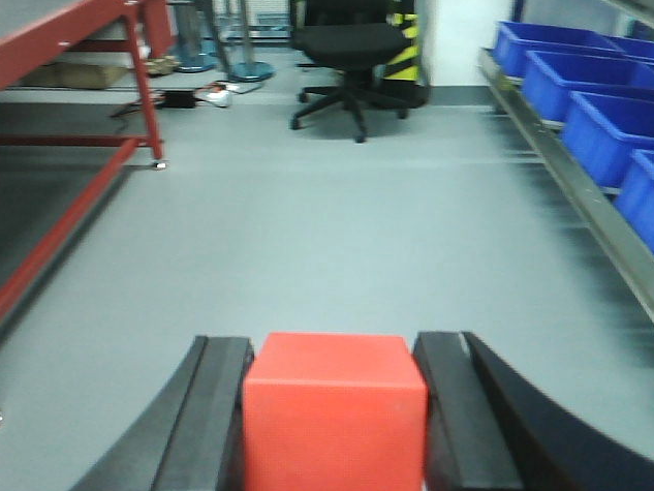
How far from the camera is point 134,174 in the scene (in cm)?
224.0

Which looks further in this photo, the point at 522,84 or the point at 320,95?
the point at 320,95

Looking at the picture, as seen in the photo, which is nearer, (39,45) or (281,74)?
(39,45)

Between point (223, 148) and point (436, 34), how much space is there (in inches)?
48.55

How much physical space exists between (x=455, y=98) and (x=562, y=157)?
1347 millimetres

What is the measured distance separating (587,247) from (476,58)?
52.12 inches

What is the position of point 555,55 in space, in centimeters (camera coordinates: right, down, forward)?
(84.2, -70.3, 187.2)

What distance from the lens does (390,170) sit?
2216 mm

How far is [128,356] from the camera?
1.435 meters

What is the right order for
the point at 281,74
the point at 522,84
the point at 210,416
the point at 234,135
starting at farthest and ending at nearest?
the point at 281,74
the point at 234,135
the point at 522,84
the point at 210,416

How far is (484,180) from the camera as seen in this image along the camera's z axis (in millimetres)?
2126

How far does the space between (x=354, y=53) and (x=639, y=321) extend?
58.55 inches

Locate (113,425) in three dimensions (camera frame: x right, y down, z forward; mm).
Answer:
(-523, 440, 1269)

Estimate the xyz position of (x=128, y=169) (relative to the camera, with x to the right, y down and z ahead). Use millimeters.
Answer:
(-891, -345, 2283)

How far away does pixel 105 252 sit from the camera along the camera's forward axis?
1802mm

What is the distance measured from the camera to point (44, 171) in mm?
2269

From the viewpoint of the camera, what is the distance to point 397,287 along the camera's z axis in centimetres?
161.8

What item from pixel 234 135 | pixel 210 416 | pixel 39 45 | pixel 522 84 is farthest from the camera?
pixel 234 135

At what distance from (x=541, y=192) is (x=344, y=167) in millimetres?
818

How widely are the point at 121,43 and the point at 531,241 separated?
67.15 inches

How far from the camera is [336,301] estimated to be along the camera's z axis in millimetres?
1576

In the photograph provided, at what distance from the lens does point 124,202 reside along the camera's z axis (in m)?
2.060
